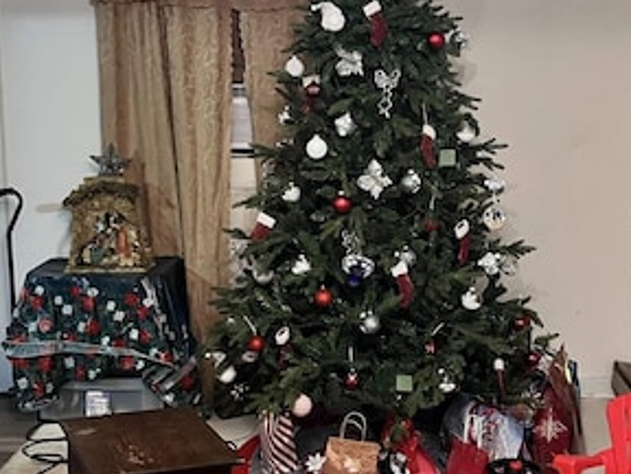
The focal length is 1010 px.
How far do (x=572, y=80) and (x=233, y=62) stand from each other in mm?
1577

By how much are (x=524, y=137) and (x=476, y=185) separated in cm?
102

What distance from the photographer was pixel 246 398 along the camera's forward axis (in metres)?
3.96

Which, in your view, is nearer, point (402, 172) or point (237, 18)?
point (402, 172)

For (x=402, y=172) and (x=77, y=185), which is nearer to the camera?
(x=402, y=172)

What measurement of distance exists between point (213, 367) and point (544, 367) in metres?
1.51

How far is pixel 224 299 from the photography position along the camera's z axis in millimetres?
3862

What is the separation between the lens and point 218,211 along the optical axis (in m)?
4.70

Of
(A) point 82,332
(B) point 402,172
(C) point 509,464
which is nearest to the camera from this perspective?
(C) point 509,464

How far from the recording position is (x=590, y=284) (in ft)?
15.7

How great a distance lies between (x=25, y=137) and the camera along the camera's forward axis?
4.81 metres

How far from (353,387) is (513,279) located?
1.42 m

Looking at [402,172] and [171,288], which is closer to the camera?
[402,172]

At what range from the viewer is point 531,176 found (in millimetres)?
4719

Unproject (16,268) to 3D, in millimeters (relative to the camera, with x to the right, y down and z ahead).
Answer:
(-1437, 153, 4889)

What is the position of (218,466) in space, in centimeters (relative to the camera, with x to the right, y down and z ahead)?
(-26, 62, 276)

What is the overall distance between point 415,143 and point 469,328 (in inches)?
28.1

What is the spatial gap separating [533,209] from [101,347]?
2.08 metres

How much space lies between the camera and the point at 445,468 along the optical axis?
3.80 meters

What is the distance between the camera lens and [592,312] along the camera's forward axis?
4801 mm

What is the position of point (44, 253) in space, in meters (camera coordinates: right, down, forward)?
(-1.30, 0.08, 4.88)

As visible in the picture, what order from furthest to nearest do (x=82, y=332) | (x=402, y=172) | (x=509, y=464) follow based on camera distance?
(x=82, y=332) → (x=402, y=172) → (x=509, y=464)

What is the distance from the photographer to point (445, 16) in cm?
384
